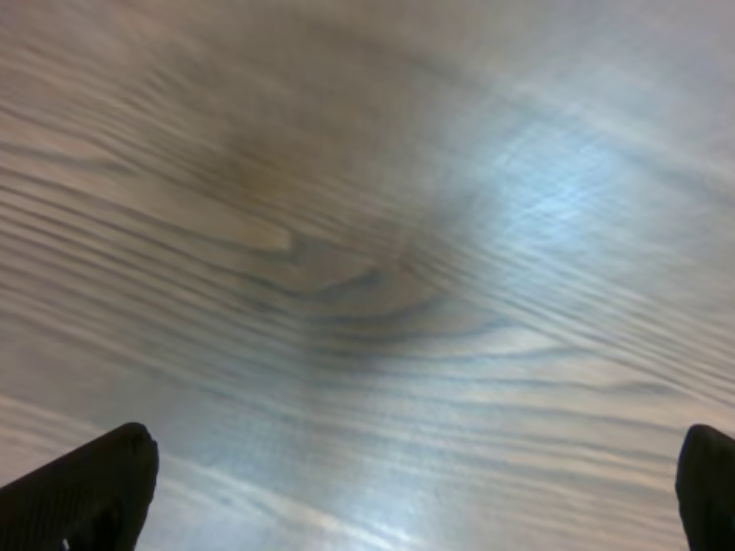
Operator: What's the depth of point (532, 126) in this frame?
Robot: 20.6 cm
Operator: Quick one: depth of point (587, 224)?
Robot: 21.3 cm
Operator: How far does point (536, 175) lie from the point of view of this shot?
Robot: 21.0 cm
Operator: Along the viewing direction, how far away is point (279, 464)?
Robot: 24.6 cm
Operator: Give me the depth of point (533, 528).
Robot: 24.5 cm
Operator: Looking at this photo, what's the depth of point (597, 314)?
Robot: 22.1 cm
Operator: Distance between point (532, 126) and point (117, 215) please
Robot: 18.3 cm
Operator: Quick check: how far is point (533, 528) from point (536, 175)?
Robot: 17.7 cm
